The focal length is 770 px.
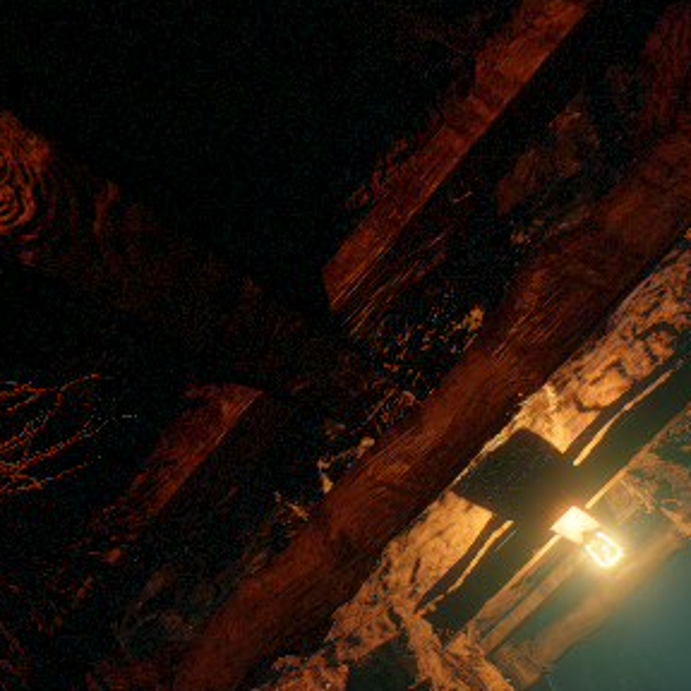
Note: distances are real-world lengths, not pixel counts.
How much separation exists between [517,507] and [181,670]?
159 inches

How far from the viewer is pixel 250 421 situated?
9.77ft

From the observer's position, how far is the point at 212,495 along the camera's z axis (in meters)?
3.12

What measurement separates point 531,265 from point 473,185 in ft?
1.32

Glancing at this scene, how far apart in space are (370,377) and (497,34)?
4.56 feet

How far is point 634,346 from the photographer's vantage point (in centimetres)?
596

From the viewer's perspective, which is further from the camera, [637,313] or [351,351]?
[637,313]

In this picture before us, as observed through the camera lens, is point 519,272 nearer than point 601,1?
No

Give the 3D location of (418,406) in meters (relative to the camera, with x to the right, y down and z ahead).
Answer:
(0.31, 0.27, 3.21)

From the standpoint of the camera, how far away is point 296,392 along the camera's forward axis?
284 centimetres

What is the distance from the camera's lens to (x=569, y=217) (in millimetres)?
4163

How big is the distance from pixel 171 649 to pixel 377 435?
1.42m

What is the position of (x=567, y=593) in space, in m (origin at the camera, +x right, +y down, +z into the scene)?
(3.16, 3.55, 10.39)

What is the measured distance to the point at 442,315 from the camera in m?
3.75

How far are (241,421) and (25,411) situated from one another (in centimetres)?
75

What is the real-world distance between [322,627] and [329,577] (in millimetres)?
304

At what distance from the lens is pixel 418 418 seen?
3181mm

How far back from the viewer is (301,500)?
3959 mm

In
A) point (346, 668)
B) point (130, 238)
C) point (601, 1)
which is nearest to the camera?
point (130, 238)

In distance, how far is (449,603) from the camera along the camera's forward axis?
6.70m

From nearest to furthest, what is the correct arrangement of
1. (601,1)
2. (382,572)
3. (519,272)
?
(601,1) < (519,272) < (382,572)

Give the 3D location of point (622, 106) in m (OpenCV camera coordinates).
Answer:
(1.34, -1.11, 3.94)
